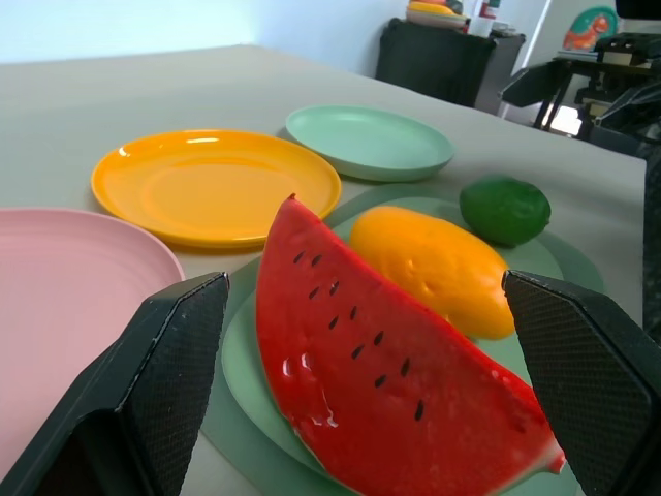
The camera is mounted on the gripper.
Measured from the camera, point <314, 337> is 16 centimeters away.
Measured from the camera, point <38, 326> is 21 centimeters away.
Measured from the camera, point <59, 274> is 24 centimeters away.
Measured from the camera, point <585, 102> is 29 centimeters away.
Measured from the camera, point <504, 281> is 11 centimeters away.
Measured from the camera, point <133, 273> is 24 centimeters away.
